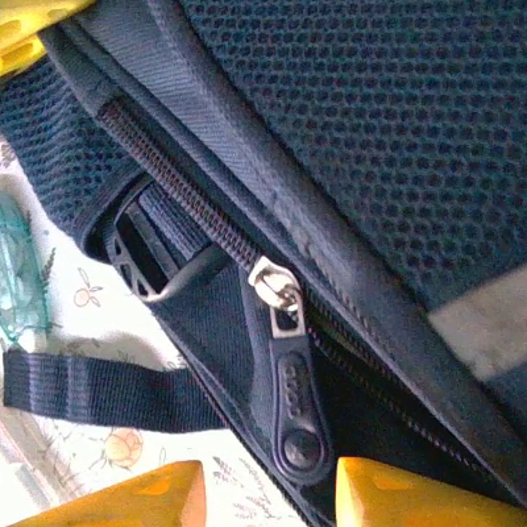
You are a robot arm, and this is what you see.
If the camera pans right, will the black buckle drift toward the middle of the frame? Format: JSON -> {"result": "no"}
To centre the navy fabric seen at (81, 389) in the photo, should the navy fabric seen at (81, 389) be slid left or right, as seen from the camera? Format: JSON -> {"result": "right"}
